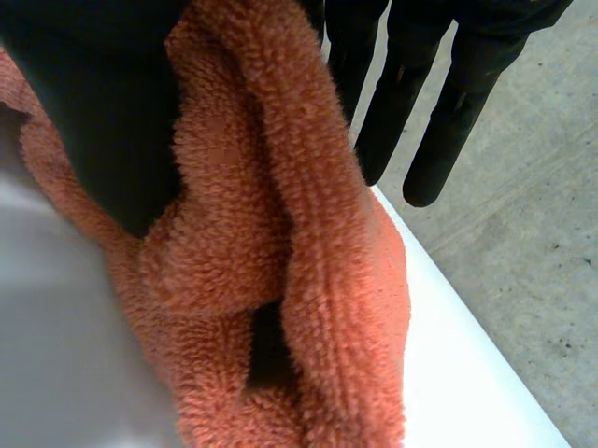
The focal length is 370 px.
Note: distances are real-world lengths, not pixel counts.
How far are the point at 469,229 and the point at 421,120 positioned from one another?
0.216 metres

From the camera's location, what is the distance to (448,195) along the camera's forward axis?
2.031 feet

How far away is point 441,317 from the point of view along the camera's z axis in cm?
38.7

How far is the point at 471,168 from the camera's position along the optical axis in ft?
1.988

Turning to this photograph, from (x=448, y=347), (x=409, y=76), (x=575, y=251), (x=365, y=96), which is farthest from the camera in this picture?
(x=365, y=96)

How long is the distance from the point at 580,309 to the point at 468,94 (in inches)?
20.66

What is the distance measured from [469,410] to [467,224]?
384 mm

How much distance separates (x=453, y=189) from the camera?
0.615 m

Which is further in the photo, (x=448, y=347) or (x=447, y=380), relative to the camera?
(x=448, y=347)

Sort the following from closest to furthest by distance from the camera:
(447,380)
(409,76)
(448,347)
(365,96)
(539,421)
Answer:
(409,76) < (447,380) < (448,347) < (539,421) < (365,96)

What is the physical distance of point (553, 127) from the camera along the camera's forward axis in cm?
54.8

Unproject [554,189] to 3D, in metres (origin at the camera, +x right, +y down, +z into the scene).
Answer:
(0.379, -0.046, 0.534)

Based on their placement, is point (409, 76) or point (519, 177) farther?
point (519, 177)

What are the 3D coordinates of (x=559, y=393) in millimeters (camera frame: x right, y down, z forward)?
(353, 231, 489)

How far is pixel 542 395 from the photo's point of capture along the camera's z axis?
1.635ft

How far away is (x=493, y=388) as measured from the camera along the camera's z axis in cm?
36.0

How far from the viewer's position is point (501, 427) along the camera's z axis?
29.4 cm

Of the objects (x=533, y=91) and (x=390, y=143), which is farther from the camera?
(x=533, y=91)

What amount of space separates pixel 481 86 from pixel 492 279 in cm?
52.5

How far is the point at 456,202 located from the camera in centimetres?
61.0

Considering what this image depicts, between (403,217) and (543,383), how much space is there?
0.314m

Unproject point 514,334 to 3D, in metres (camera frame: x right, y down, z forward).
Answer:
(0.317, 0.165, 0.529)

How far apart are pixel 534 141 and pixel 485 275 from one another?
22.0 centimetres
